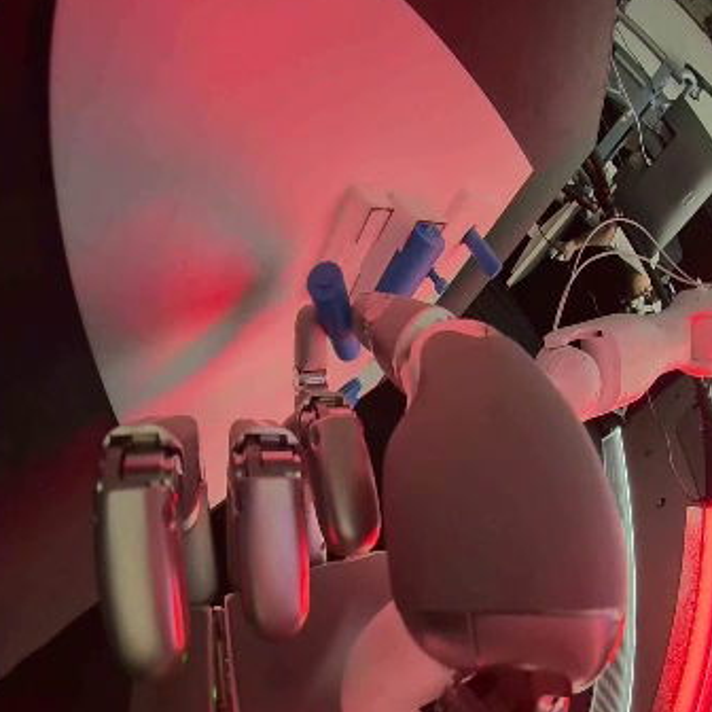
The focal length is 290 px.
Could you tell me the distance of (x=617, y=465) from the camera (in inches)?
78.01

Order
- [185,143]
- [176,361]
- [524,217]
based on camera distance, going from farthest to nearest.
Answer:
[524,217]
[176,361]
[185,143]

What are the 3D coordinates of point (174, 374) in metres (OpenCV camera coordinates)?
(-0.085, 0.005, 0.119)

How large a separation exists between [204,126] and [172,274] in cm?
4.2

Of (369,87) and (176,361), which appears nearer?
(369,87)

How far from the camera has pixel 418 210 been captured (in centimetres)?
14.9

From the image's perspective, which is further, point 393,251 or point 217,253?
point 393,251

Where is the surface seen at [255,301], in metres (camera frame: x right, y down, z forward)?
(-0.048, -0.021, 0.132)

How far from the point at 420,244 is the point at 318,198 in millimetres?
62

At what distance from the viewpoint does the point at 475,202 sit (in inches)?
8.64

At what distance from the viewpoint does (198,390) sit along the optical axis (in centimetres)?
14.3

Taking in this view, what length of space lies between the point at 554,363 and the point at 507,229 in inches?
7.96

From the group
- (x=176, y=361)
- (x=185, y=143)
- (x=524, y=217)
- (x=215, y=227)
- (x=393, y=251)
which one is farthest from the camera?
(x=524, y=217)

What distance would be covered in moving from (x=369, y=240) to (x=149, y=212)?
0.099 m

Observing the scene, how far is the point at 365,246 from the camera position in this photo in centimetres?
14.2

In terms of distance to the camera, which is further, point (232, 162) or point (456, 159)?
point (456, 159)

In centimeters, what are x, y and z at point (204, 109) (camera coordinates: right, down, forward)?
(-4.0, -5.3, 6.1)

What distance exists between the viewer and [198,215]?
0.081 metres

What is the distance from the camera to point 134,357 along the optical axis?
9.4 cm

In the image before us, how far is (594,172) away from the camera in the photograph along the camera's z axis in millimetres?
542

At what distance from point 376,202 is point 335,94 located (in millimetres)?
46

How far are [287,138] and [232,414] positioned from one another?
15.4 centimetres

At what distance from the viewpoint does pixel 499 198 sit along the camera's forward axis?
0.860 ft
